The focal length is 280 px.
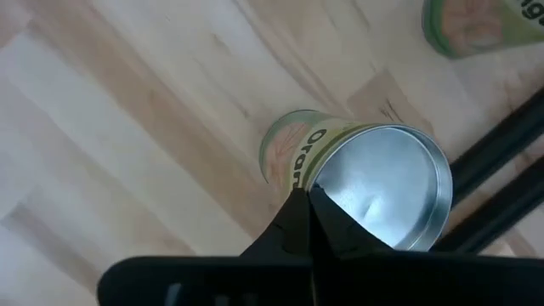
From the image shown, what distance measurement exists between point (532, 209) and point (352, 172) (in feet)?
0.781

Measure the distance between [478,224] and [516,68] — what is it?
14.1cm

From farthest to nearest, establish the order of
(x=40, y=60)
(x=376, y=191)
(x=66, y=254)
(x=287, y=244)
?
(x=66, y=254), (x=40, y=60), (x=376, y=191), (x=287, y=244)

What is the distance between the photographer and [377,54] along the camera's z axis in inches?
8.66

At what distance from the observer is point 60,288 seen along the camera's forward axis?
230 mm

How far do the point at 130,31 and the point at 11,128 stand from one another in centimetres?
11.3

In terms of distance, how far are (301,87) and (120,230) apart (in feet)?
0.620

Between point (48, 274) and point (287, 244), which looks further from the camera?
point (48, 274)

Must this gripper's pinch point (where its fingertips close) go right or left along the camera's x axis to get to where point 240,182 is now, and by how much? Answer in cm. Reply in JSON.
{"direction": "left", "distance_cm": 3.9}

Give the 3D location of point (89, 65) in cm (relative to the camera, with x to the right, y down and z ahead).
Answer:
(-13.4, -6.4, 19.6)

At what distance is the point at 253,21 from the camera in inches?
8.01

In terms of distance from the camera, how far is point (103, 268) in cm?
23.1

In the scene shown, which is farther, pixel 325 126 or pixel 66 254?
pixel 66 254

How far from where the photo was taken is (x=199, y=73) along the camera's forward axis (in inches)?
8.14

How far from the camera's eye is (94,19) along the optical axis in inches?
7.50

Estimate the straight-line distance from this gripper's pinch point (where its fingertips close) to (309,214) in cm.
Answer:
2.7

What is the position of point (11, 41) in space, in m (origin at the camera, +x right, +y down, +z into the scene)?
(-0.181, -0.078, 0.187)

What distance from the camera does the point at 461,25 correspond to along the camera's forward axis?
194mm

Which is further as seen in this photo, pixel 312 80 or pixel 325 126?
pixel 312 80

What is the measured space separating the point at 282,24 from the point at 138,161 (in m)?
0.154

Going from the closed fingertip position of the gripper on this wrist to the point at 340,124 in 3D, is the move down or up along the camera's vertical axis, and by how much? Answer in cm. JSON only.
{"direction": "up", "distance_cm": 3.3}

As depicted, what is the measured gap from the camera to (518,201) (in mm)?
244

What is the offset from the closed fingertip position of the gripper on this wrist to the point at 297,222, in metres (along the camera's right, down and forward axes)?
(-0.005, 0.000, -0.035)

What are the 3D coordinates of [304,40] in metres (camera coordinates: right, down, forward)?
(0.022, -0.088, 0.211)

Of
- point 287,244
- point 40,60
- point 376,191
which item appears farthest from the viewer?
point 40,60

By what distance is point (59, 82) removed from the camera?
0.644 feet

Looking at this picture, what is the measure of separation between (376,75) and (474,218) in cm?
15.9
